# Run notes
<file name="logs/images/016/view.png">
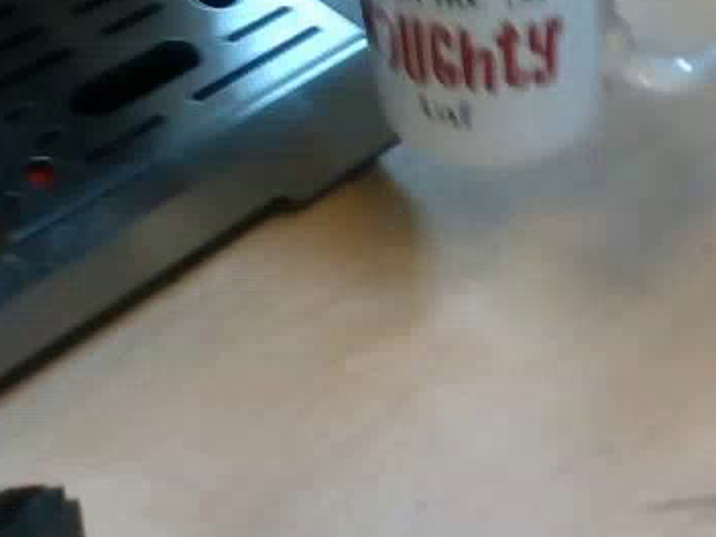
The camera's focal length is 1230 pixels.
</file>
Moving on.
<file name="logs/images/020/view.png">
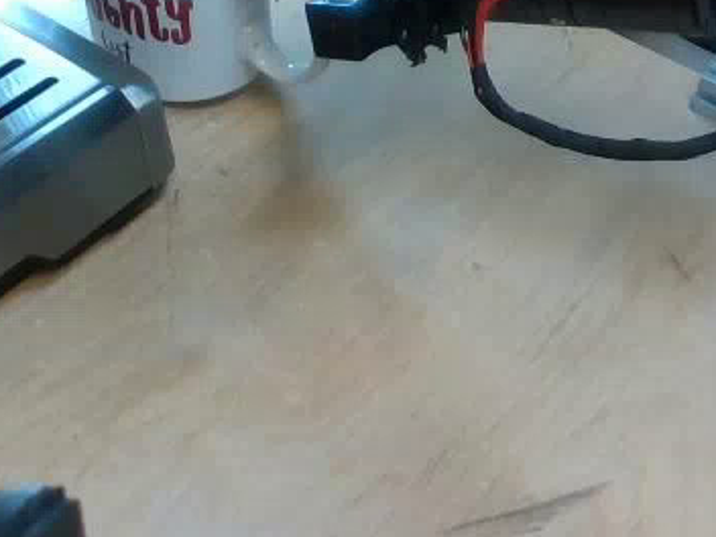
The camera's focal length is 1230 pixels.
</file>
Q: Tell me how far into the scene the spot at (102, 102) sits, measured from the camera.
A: About 18.4 inches.
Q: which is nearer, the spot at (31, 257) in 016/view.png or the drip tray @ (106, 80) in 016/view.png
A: The spot at (31, 257) in 016/view.png.
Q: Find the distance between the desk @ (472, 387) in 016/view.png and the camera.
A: About 17.3 inches.
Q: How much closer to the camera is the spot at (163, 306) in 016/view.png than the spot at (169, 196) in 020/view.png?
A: 2.8 inches.
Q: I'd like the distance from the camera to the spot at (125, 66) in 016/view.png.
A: About 17.8 inches.
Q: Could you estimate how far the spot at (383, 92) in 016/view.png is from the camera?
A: About 15.7 inches.
